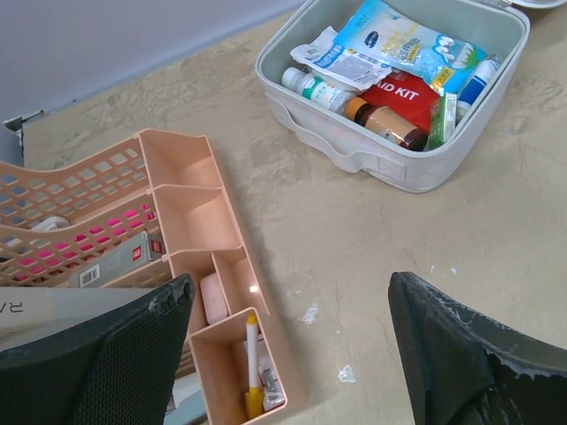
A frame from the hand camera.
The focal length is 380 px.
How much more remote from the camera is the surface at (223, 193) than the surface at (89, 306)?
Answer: The additional distance from the camera to the surface at (223, 193), beyond the surface at (89, 306), is 18.4 centimetres.
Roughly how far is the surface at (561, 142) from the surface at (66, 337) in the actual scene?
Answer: The vector from the surface at (561, 142) to the surface at (66, 337) has a length of 49.7 centimetres.
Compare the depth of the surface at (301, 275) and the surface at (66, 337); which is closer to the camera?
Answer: Of the surface at (301, 275) and the surface at (66, 337), the camera is closer to the surface at (66, 337).
